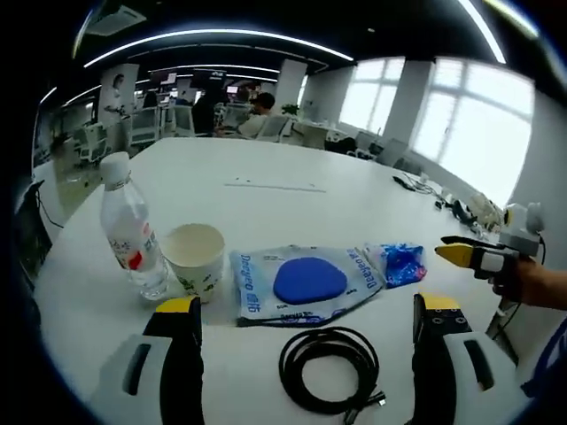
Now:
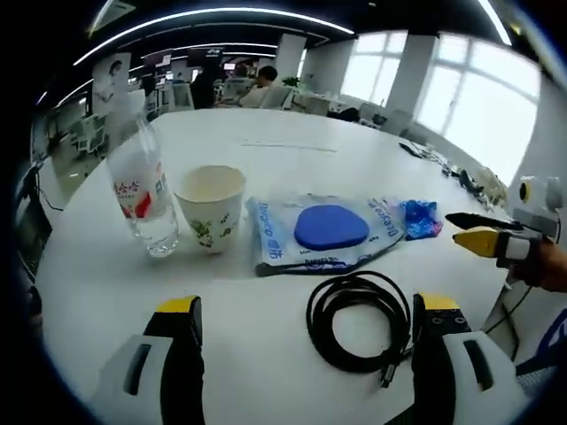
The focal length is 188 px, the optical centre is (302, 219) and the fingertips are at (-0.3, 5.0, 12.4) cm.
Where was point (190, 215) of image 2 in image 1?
[176, 272]
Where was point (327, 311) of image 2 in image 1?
[298, 360]
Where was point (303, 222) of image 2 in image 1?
[282, 276]
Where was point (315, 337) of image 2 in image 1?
[286, 383]
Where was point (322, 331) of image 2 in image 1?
[293, 378]
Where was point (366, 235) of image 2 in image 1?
[344, 288]
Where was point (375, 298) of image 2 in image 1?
[345, 351]
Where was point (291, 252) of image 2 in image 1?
[268, 307]
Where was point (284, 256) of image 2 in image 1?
[262, 310]
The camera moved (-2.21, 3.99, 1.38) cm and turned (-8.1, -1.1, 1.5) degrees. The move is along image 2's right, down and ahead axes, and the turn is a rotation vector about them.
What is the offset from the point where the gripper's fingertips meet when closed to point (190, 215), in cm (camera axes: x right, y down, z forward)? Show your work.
Same point in image 1: (176, 272)
Lens distortion: too large to triangulate
Depth by eye ≈ 15.3 cm
Right of the camera ≈ -10.5 cm
Down from the camera ≈ -0.3 cm
From the fingertips = (right, down, depth) - fingertips = (-10.5, -0.3, 15.3) - (-0.3, 5.0, 12.4) = (-10.2, -5.3, 2.9) cm
Between the fingers? no
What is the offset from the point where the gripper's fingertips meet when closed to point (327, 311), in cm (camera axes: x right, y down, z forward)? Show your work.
Same point in image 1: (298, 360)
Lens distortion: too large to triangulate
Depth by eye ≈ 16.6 cm
Right of the camera ≈ 2.5 cm
Down from the camera ≈ 9.0 cm
From the fingertips = (right, down, depth) - fingertips = (2.5, 9.0, 16.6) - (-0.3, 5.0, 12.4) = (2.8, 4.0, 4.2) cm
Between the fingers? no
